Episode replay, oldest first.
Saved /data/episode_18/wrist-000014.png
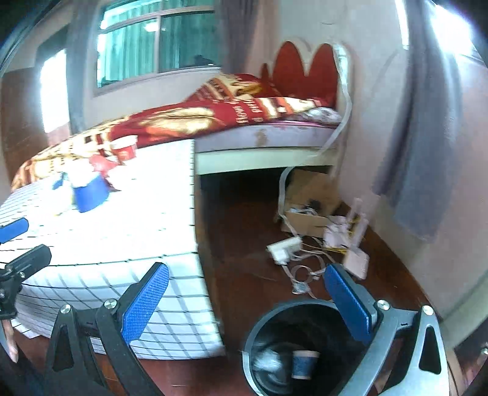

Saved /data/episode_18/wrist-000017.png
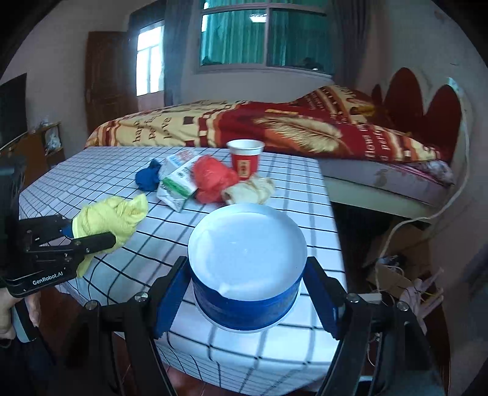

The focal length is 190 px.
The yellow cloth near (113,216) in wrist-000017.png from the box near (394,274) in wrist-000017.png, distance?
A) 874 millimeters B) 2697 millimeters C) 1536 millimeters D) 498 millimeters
A
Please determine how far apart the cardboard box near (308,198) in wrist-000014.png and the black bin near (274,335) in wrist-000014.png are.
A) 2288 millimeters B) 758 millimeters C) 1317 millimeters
B
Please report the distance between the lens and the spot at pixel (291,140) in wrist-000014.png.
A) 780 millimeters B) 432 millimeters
A
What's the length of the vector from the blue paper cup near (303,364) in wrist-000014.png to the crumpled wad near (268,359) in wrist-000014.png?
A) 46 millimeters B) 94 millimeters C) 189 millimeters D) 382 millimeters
B
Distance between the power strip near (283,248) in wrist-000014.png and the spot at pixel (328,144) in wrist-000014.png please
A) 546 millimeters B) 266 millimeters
A
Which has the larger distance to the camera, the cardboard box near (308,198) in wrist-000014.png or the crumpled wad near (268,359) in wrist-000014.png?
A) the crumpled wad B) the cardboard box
B
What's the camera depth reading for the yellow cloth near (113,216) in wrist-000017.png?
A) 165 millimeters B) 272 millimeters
A
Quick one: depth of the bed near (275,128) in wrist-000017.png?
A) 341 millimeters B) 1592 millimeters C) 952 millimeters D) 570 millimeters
D
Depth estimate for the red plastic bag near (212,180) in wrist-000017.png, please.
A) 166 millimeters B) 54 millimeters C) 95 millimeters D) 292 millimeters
D
